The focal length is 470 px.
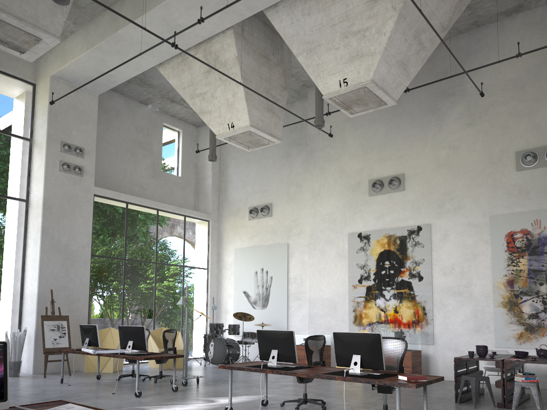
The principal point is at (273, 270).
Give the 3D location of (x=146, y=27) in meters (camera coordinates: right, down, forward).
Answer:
(-2.80, -5.36, 10.36)

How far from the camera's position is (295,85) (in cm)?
1442

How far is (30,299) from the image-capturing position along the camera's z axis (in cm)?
1208

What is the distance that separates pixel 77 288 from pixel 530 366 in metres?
11.3

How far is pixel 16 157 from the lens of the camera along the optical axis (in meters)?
25.7

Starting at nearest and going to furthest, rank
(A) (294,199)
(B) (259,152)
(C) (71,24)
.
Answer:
(C) (71,24) → (A) (294,199) → (B) (259,152)

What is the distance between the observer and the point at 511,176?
10.7 metres

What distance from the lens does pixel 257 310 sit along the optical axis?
15651mm

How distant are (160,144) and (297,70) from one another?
5.50 m

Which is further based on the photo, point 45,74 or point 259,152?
point 259,152

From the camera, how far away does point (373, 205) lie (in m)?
12.9

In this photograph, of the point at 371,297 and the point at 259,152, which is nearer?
the point at 371,297

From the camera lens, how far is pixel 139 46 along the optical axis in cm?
1109

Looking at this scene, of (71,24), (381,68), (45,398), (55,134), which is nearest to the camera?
(45,398)

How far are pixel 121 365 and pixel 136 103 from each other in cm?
859

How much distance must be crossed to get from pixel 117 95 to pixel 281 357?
1174 cm

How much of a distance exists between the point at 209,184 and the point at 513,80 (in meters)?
10.1

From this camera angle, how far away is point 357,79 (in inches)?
357

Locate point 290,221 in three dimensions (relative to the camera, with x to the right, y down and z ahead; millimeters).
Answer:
(544, -1582, 15158)

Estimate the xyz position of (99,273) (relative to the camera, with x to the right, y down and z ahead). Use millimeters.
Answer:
(-10674, 175, 28804)

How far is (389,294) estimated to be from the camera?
12.3m

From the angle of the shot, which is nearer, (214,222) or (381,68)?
(381,68)

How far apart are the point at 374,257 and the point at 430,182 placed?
2.38 m
